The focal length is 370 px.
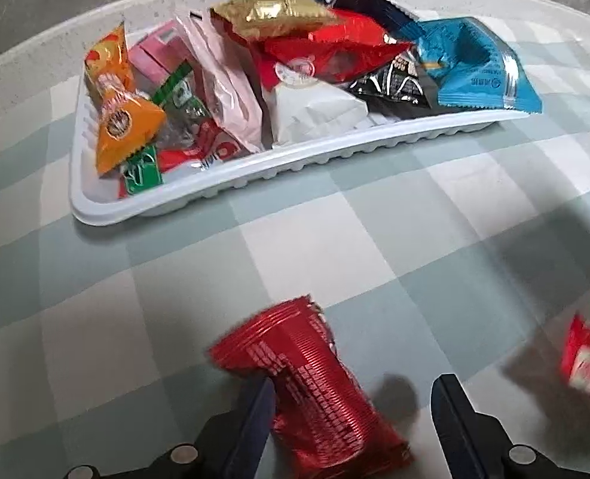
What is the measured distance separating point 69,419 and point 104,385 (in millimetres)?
23

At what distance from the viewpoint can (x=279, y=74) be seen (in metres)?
0.179

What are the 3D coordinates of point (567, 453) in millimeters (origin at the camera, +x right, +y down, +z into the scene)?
(116, 90, 106)

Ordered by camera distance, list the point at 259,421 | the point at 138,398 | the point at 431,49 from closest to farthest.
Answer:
the point at 259,421 → the point at 138,398 → the point at 431,49

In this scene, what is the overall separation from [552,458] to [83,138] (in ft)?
0.892

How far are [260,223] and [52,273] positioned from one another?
4.33 inches

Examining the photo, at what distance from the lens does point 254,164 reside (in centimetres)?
15.4

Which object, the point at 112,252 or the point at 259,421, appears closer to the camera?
the point at 259,421

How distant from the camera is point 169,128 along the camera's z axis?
0.190 meters

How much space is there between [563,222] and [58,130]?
1.121 ft

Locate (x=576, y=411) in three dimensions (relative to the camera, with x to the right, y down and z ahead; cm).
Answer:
(12.6, 7.5, 11.7)

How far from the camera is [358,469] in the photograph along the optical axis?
0.104 metres

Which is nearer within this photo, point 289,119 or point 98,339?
point 98,339

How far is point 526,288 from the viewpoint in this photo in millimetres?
154

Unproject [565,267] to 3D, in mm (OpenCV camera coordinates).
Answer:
(146, 11, 162)

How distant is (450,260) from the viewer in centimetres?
16.3

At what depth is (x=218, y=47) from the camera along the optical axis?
188mm

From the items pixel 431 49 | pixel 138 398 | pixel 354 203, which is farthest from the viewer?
pixel 431 49

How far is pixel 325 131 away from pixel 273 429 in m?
0.140

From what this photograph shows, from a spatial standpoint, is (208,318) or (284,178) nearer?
(208,318)

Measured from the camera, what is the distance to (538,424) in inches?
4.55

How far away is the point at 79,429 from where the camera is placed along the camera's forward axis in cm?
11.7

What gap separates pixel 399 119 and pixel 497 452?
200mm
